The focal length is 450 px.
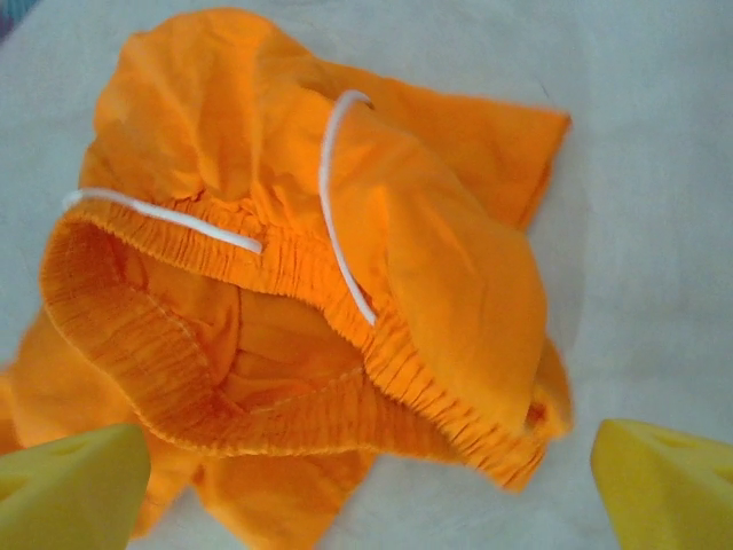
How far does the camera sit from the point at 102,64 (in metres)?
0.419

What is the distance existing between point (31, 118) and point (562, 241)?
1.564 feet

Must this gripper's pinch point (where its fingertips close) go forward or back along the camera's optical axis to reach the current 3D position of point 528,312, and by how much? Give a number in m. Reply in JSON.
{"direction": "forward", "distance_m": 0.084}

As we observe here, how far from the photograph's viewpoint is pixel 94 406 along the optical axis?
0.284m

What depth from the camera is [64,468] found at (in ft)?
0.235

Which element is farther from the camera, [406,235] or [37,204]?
[37,204]

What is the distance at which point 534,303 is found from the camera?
17.9cm

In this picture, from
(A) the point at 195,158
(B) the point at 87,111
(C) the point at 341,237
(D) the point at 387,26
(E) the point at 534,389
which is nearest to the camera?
(E) the point at 534,389

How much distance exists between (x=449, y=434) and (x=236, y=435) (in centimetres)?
10.2

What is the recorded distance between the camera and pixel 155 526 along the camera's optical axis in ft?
0.879

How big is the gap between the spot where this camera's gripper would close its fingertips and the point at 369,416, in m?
0.126

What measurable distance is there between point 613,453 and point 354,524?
191 millimetres

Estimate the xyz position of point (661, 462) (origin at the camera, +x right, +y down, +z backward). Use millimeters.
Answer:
(49, 30, -72)

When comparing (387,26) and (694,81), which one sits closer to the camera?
(694,81)

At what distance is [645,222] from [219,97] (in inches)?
9.76

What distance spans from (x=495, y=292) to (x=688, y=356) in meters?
0.126

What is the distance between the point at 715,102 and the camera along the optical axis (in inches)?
10.20

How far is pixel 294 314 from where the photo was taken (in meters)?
0.254

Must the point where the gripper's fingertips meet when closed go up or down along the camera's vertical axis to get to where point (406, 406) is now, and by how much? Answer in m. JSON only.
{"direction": "down", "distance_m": 0.028}

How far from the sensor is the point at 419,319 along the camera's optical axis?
17.6 cm

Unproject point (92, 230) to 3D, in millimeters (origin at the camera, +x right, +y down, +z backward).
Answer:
(-150, -25, -249)

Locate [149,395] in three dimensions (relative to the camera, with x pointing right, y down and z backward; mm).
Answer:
(-101, 57, -214)

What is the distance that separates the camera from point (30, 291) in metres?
0.353

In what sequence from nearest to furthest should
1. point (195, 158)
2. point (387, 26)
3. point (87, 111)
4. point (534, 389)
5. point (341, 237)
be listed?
point (534, 389), point (341, 237), point (195, 158), point (387, 26), point (87, 111)

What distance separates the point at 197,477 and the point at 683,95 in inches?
14.33

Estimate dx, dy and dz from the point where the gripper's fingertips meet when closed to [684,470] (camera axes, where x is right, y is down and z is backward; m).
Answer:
(0.048, -0.006, 0.025)

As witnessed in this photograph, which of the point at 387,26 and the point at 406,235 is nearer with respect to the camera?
the point at 406,235
